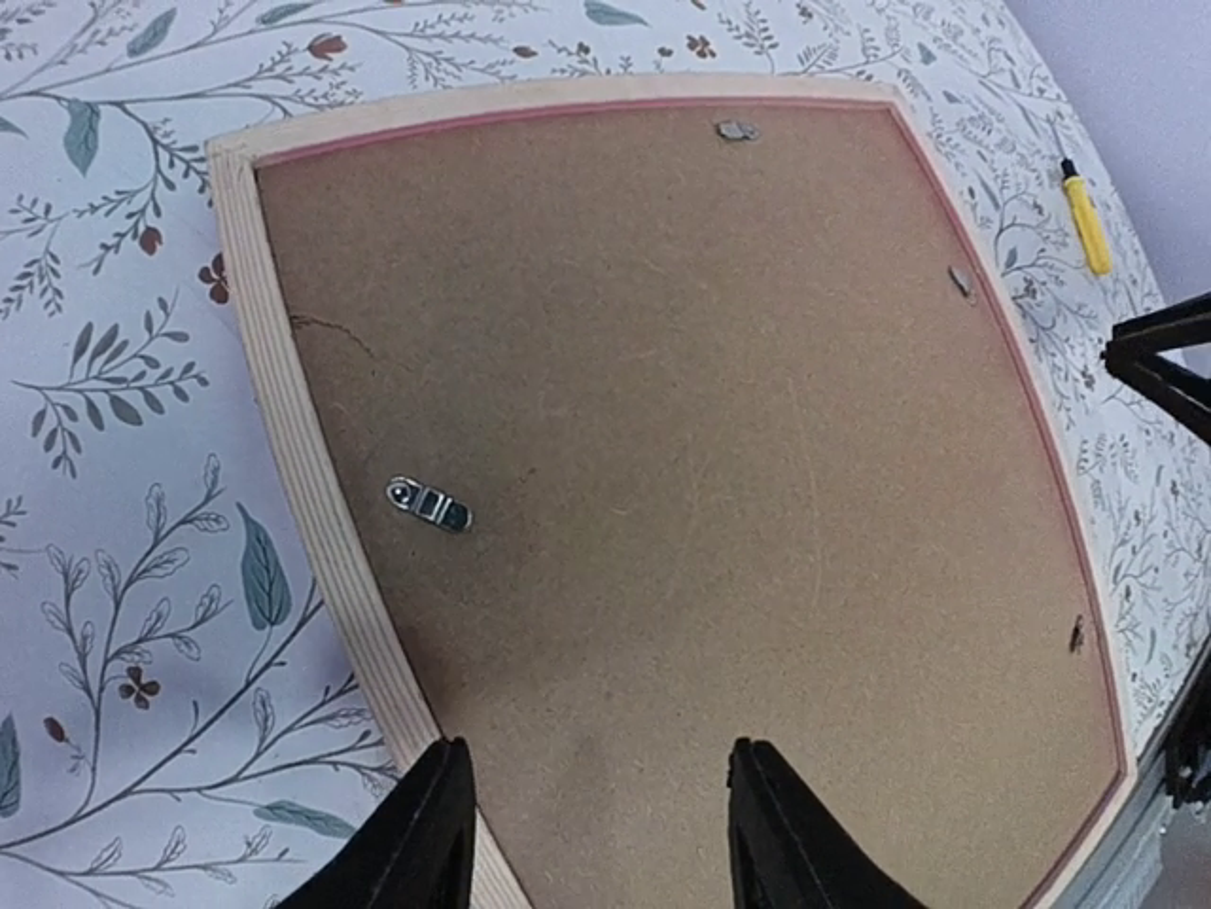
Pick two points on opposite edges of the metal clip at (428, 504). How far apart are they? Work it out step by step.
Physical span ≈ 2.4 cm
Edge pixels: (389, 486), (470, 523)
Span in the image = √((470 - 389)² + (523 - 486)²) = 89 px
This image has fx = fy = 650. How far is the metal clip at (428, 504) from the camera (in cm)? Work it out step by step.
Distance from the camera = focal length · physical span / span in the image = 650 · 2.4 / 89 = 17.5 cm
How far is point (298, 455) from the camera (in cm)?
15.2
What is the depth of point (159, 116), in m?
0.171
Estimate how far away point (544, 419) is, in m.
0.184
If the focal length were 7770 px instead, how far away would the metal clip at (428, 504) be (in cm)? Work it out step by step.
Distance from the camera = focal length · physical span / span in the image = 7770 · 2.4 / 89 = 209.5 cm
